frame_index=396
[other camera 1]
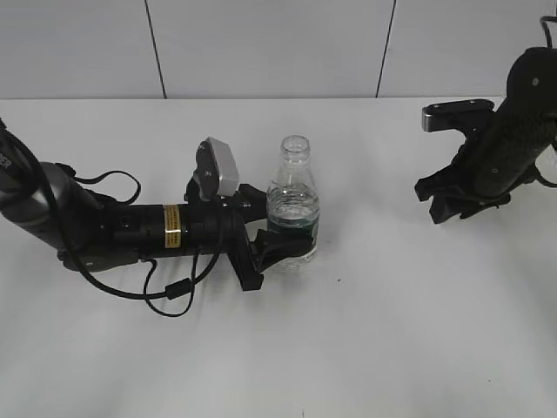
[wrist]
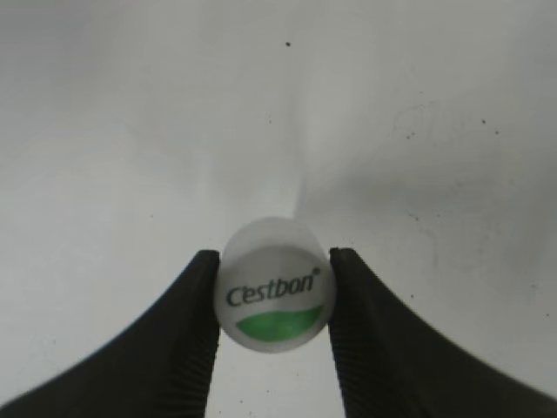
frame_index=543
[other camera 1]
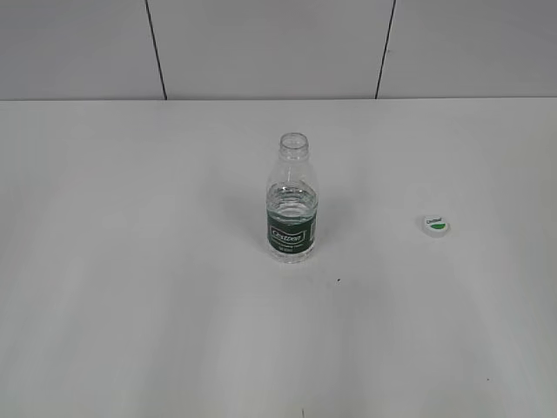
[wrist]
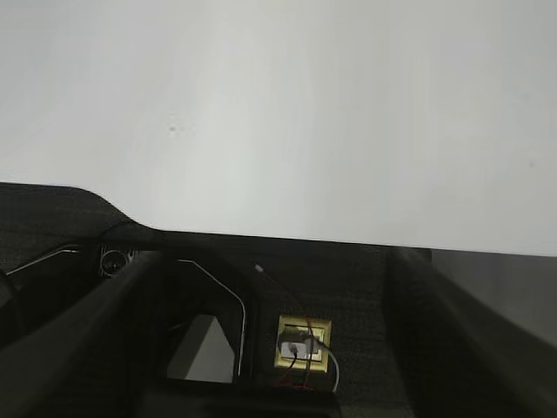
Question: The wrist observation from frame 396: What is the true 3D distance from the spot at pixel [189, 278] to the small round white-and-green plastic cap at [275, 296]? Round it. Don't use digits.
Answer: Two centimetres.

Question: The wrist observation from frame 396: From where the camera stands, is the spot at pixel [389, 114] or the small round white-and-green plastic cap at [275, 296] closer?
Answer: The small round white-and-green plastic cap at [275, 296].

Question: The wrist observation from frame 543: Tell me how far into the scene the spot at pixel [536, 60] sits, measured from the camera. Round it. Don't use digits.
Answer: Twenty-nine centimetres.

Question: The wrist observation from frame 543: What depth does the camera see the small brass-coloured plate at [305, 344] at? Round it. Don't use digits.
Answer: Ninety-three centimetres.

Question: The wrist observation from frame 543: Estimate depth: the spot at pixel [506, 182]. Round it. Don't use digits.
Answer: Twenty-nine centimetres.

